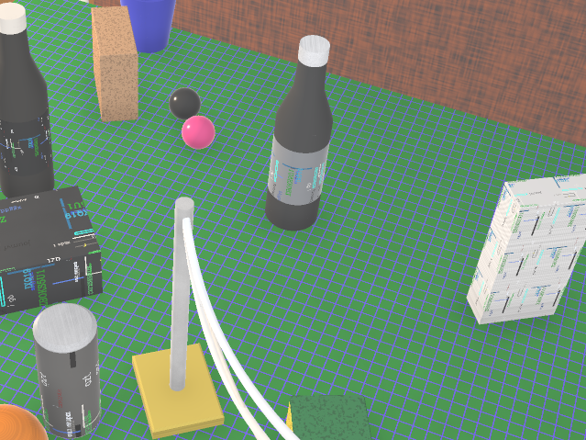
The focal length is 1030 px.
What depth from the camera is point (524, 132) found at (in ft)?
4.33

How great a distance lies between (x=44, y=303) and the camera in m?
1.04

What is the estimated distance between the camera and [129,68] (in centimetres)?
120.3

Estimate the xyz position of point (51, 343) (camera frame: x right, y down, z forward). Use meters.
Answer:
(-0.197, 0.101, 0.842)

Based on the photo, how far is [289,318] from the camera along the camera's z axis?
1062 millimetres

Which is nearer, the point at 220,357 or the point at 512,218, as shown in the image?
the point at 220,357

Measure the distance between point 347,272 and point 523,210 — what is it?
22.5 centimetres

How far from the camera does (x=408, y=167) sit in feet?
4.09

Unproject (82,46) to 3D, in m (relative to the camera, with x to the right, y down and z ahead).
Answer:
(-0.278, -0.229, 1.355)

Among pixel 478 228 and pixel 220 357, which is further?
pixel 478 228

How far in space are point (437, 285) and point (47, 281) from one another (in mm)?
411

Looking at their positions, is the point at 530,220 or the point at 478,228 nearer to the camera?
the point at 530,220

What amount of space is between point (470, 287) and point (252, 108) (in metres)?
0.38

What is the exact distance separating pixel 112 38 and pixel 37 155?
190 millimetres

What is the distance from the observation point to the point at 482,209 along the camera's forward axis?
120.8cm

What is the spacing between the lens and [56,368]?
0.86m

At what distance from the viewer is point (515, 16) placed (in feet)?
4.78
